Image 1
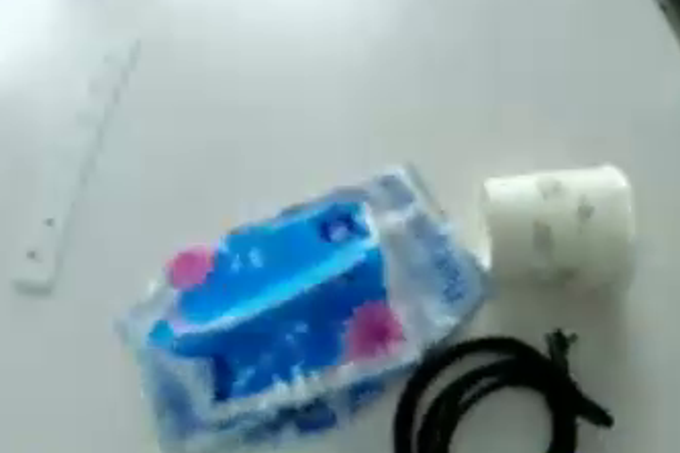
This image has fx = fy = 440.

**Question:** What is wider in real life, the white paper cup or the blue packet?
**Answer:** blue packet

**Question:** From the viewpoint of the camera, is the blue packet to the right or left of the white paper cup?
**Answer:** left

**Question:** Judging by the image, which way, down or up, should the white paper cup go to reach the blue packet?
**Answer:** down

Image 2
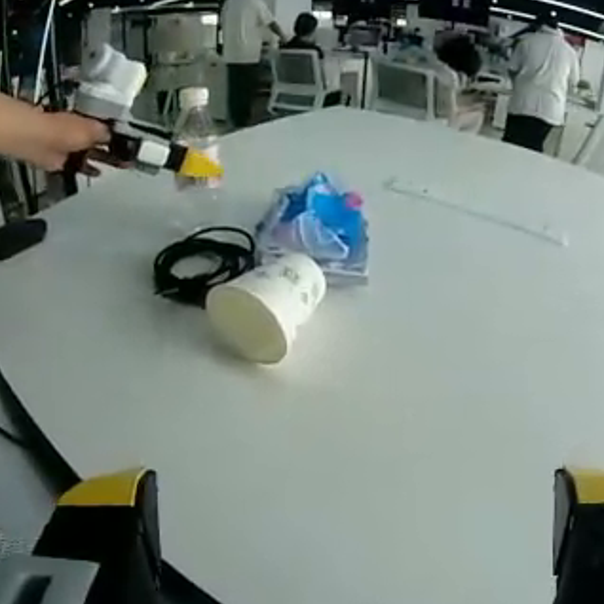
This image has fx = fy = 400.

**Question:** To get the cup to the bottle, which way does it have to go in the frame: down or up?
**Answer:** up

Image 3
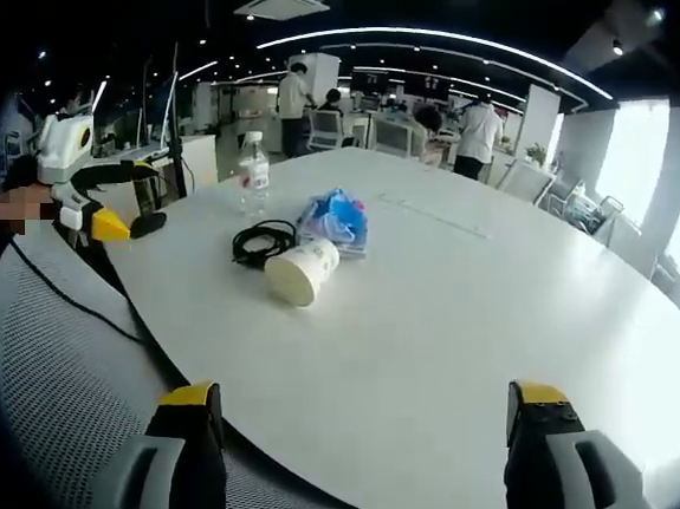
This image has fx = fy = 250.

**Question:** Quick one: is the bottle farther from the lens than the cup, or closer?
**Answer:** farther

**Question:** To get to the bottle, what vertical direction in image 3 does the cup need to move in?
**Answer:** up

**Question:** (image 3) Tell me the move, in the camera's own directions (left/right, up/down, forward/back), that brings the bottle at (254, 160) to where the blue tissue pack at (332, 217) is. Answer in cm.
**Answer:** right: 16.0, down: 13.2 and back: 2.2

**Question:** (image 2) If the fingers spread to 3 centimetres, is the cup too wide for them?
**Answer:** yes

